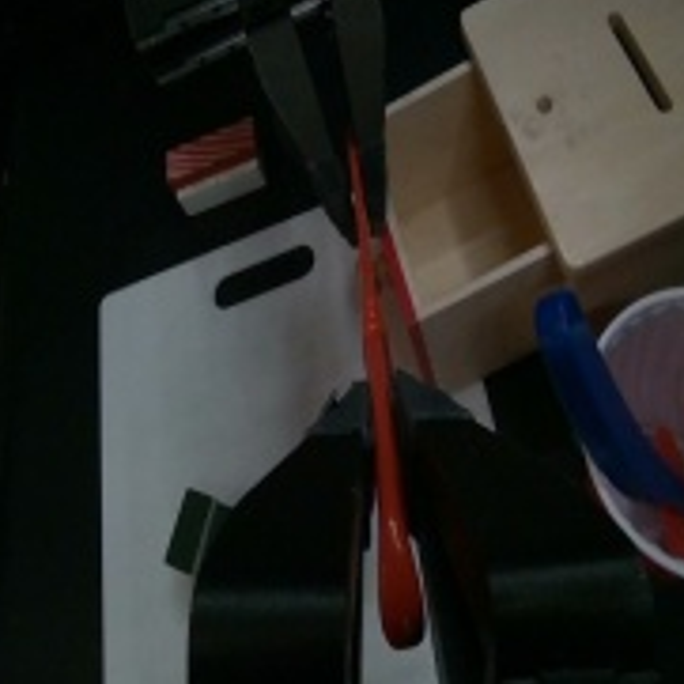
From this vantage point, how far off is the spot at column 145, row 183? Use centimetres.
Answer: 50.4
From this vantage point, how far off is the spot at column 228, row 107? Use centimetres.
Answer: 51.0
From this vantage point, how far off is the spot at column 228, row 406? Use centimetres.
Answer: 41.7
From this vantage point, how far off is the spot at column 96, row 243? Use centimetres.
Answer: 49.4
